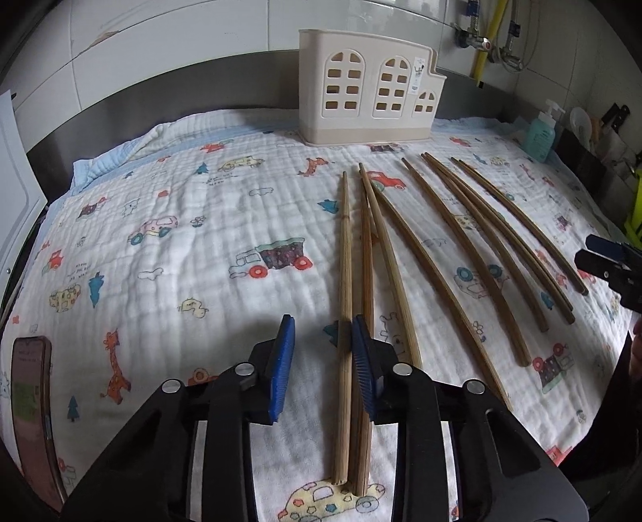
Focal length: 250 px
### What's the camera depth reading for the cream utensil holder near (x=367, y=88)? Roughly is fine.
Its depth is about 0.23 meters.

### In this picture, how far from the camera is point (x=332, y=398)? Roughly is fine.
Looks like 0.11 meters.

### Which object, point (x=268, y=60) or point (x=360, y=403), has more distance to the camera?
Point (x=268, y=60) is more distant.

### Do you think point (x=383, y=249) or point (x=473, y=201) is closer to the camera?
That's point (x=383, y=249).

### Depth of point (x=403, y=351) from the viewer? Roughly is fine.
It's about 0.13 meters away.

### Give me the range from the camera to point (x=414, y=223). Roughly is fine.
0.19 meters or so.

